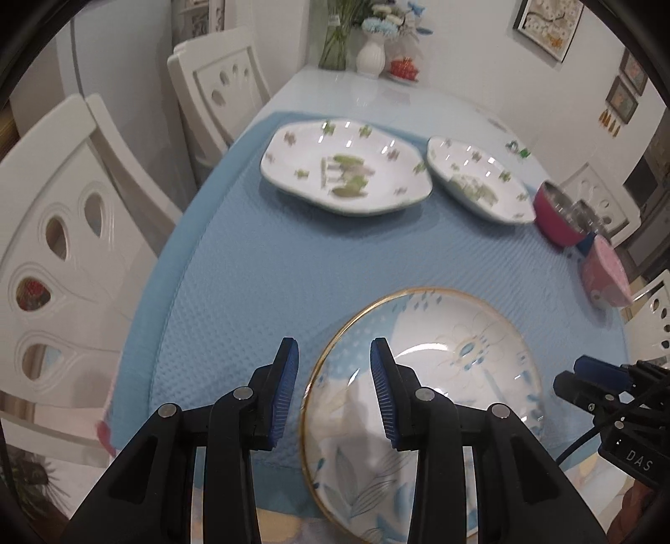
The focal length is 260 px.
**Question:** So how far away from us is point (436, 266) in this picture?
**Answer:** 238 millimeters.

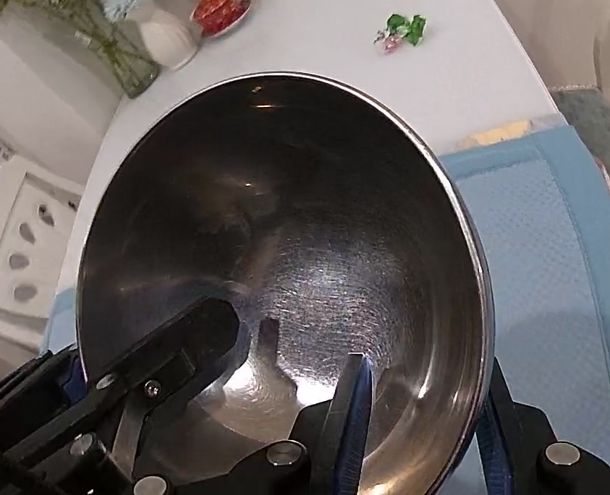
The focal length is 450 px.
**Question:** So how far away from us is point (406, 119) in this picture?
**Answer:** 433 millimeters.

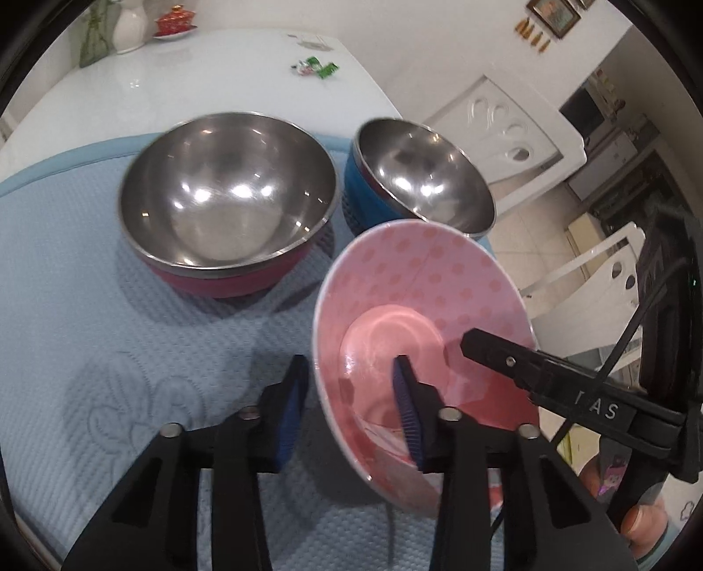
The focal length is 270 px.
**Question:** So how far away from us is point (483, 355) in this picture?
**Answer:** 138 millimeters.

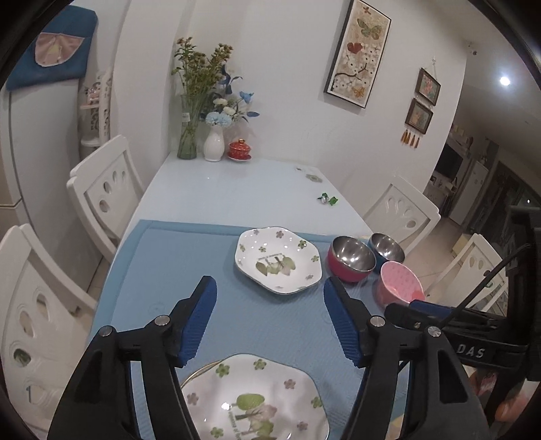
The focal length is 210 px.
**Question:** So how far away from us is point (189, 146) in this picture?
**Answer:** 815 millimeters.

